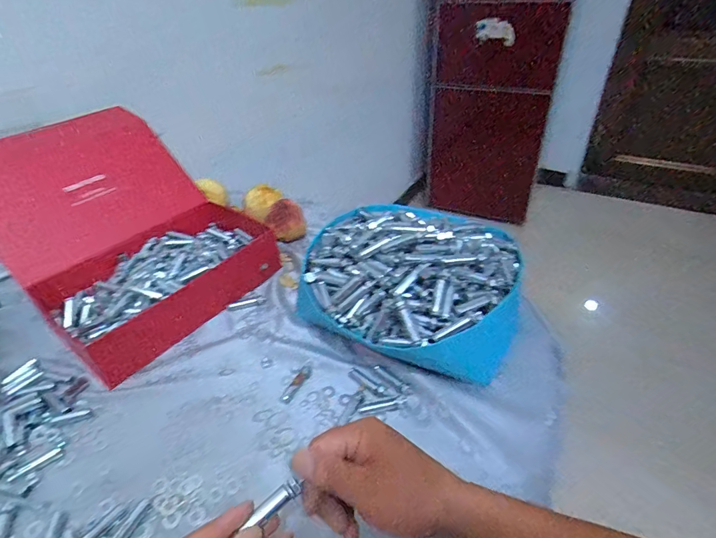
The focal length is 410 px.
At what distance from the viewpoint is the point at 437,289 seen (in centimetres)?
45.5

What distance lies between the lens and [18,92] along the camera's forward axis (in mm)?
738

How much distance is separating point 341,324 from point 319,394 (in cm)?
9.2

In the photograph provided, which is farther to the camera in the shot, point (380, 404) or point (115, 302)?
point (115, 302)

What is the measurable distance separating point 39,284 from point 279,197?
391 millimetres

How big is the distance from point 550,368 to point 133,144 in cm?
72.6

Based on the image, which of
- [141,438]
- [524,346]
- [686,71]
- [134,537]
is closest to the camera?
[686,71]

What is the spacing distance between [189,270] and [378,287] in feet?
0.96

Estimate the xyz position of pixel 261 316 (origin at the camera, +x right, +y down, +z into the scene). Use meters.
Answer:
(-0.138, 0.067, 0.585)

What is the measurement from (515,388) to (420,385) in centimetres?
11.6

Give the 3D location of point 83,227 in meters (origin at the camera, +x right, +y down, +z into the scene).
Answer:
(-0.418, -0.063, 0.620)

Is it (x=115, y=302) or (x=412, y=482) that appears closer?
(x=412, y=482)

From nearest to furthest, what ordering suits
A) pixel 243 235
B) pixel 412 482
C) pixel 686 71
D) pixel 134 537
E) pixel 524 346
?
pixel 686 71 < pixel 412 482 < pixel 134 537 < pixel 524 346 < pixel 243 235

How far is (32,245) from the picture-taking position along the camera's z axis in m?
0.58

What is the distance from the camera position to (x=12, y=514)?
39.3 centimetres

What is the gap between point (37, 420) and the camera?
467 mm

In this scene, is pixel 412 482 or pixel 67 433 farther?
pixel 67 433

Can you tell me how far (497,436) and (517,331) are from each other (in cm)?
14.2

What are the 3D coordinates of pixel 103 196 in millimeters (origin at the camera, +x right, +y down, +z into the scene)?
(-399, -113, 640)

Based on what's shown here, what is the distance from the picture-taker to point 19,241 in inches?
22.29

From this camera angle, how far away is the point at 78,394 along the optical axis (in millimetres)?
496

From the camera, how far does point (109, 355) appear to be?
1.637ft

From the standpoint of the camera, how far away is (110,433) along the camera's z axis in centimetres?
46.1
